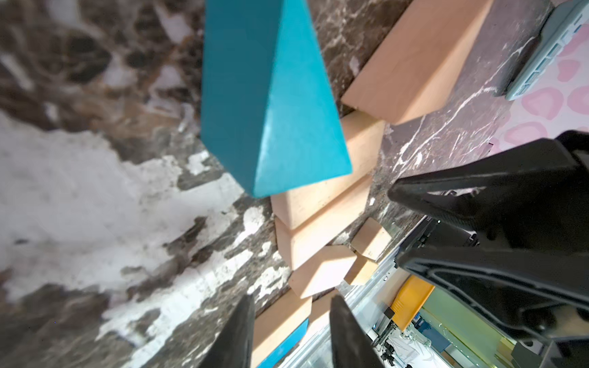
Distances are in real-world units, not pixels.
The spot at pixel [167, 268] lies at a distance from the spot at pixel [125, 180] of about 3.8 cm.
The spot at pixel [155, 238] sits 7.5 cm from the camera.
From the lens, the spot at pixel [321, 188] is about 9.8 cm away.
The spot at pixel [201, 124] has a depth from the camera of 6.4 cm.
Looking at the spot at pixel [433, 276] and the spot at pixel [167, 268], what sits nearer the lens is the spot at pixel [167, 268].
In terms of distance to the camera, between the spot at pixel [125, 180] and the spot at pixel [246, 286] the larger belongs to the spot at pixel [246, 286].
